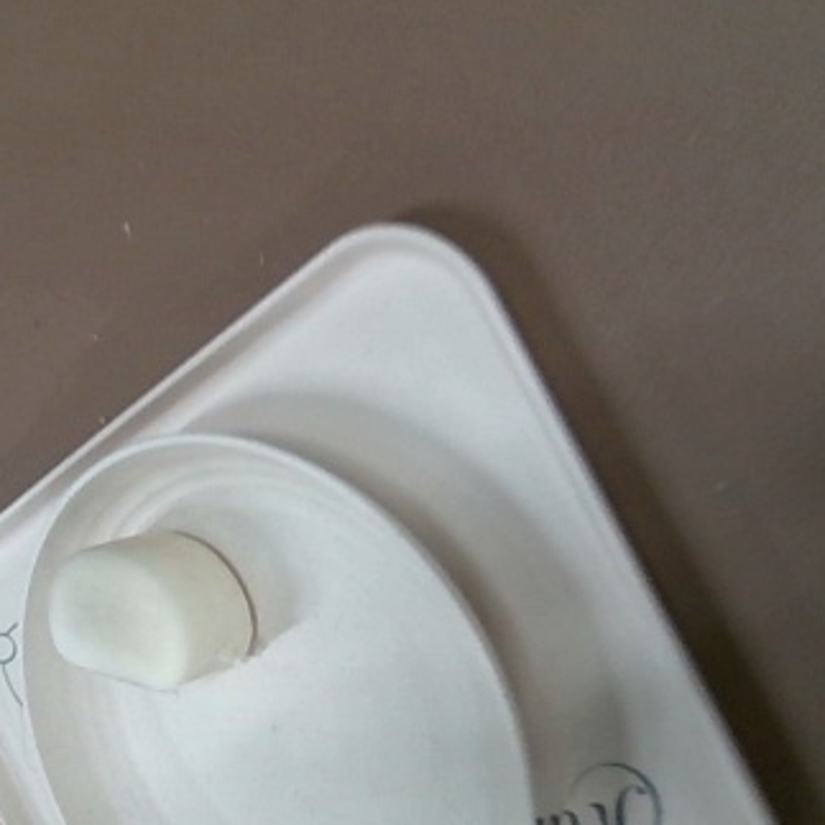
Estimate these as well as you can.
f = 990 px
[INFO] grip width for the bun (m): 0.06
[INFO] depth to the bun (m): 0.29
